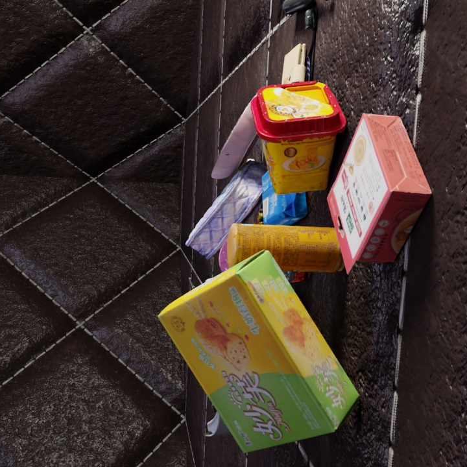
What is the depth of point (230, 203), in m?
1.113
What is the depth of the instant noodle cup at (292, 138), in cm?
80.8
